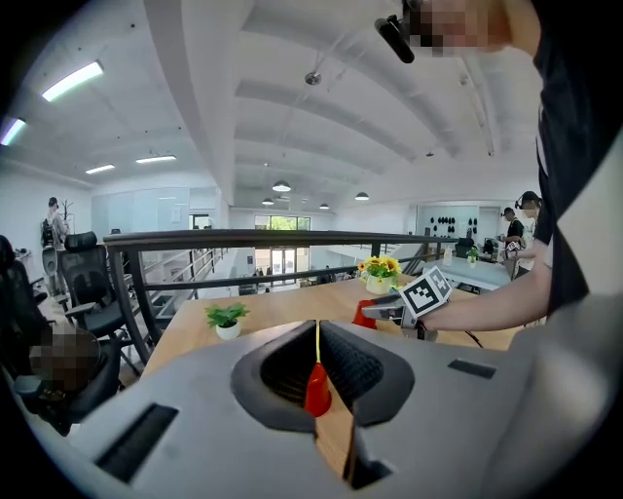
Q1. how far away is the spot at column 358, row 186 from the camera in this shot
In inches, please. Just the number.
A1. 246.1

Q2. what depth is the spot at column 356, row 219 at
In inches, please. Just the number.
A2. 247.7

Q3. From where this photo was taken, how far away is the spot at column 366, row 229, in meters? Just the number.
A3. 6.014

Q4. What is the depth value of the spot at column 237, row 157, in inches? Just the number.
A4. 160.1

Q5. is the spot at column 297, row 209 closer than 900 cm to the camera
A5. yes

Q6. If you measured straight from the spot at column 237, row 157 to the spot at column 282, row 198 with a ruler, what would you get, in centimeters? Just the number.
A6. 272.2

